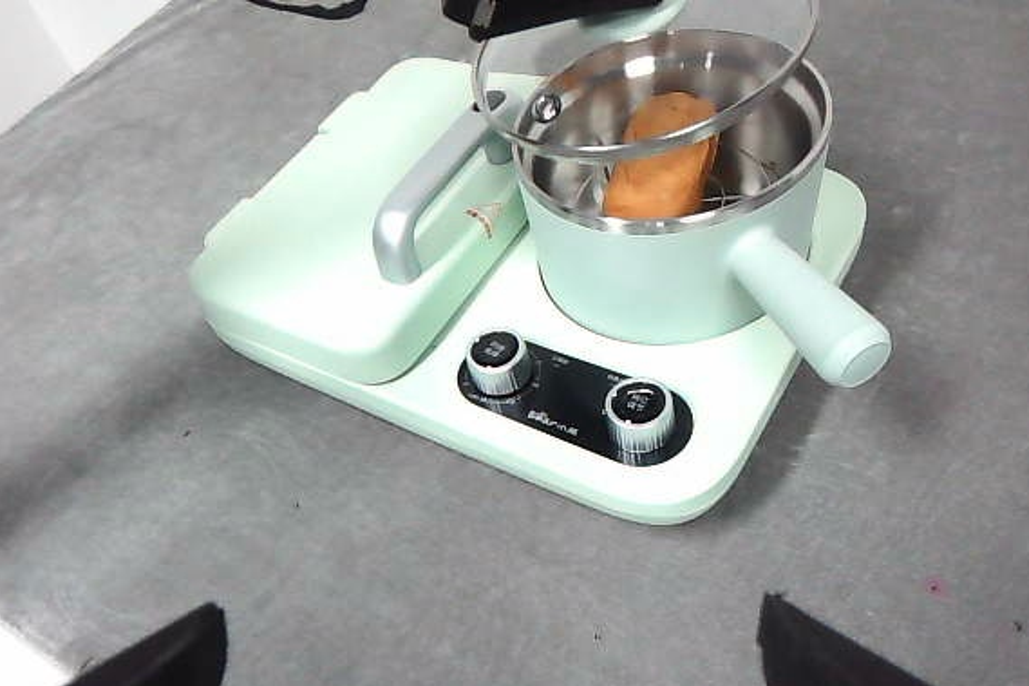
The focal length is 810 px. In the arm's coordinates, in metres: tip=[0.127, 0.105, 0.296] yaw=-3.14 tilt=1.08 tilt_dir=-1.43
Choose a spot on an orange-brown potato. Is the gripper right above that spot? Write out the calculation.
Orange-brown potato: at (660, 185)
Going straight down, the gripper lands: below the picture
Gap right in the picture ≈ 0.048 m
Gap up in the picture ≈ 0.294 m
Picture right, in the arm's axes = (cos(yaw), sin(yaw)) = (cos(-3.14), sin(-3.14)) = (-1.000, -0.002)
Picture up, in the arm's axes = (-sin(yaw), cos(yaw)) = (0.002, -1.000)
Move = gap right · picture right + gap up · picture up = 0.048 · (-1.000, -0.002) + 0.294 · (0.002, -1.000) = (-0.047, -0.294) m
Goal = tip + move = (0.127, 0.105) + (-0.047, -0.294) = (0.080, -0.189) m
Distance to move = √((-0.047)² + (-0.294)²) = 0.298 m
Lined up (within 0.02 m)? 0.298 ≥ 0.02, so no
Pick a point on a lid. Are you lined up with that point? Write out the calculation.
Lid: at (727, 53)
Going straight down, the gripper lands: below the picture
Gap right in the picture ≈ 0.093 m
Gap up in the picture ≈ 0.364 m
Picture right, in the arm's axes = (cos(yaw), sin(yaw)) = (cos(-3.14), sin(-3.14)) = (-1.000, -0.002)
Picture up, in the arm's axes = (-sin(yaw), cos(yaw)) = (0.002, -1.000)
Move = gap right · picture right + gap up · picture up = 0.093 · (-1.000, -0.002) + 0.364 · (0.002, -1.000) = (-0.092, -0.364) m
Goal = tip + move = (0.127, 0.105) + (-0.092, -0.364) = (0.035, -0.259) m
Distance to move = √((-0.092)² + (-0.364)²) = 0.375 m
Lined up (within 0.02 m)? 0.375 ≥ 0.02, so no
